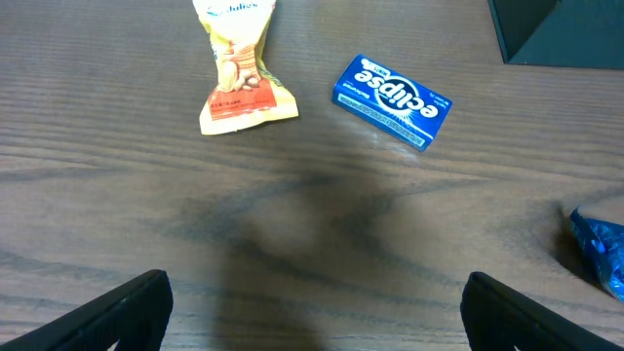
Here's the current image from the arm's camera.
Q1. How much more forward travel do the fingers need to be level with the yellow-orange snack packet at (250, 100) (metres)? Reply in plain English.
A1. To be level with the yellow-orange snack packet at (250, 100), the gripper must still advance 0.140 metres.

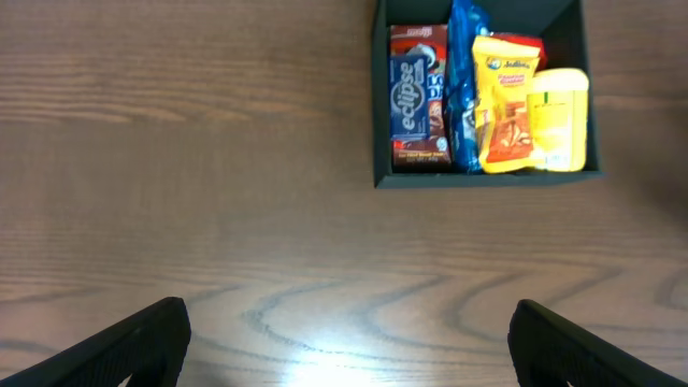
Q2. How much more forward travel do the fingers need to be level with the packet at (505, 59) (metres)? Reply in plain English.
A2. To be level with the packet at (505, 59), the gripper must still advance 0.262 metres.

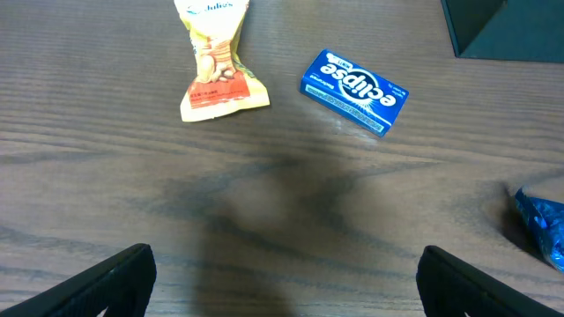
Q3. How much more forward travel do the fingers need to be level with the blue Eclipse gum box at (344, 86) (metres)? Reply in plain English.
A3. To be level with the blue Eclipse gum box at (344, 86), the gripper must still advance 0.147 metres.

